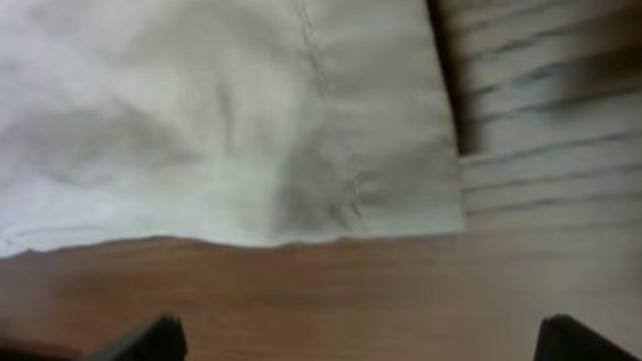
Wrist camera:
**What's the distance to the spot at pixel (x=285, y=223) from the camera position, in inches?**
I'd say 5.7 in.

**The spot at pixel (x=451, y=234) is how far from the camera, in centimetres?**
That's 14.8 cm.

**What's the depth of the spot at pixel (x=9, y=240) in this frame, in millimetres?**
Maybe 224 mm.

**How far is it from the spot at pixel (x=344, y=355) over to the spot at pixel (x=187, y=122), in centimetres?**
The distance is about 13.5 cm.

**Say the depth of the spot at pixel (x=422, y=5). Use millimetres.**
I'd estimate 104 mm.

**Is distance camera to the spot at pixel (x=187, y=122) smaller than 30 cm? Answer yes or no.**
yes

